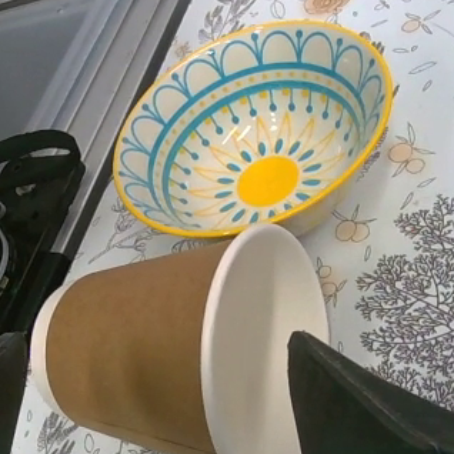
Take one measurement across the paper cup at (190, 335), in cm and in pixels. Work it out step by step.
Real size ≈ 7.3 cm
Edges: (148, 447), (226, 243)
Size in pixels = √((226 − 148)² + (447 − 243)²) = 218 px
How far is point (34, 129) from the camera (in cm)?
41.7
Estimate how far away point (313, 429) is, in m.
0.126
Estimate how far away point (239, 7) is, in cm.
38.0
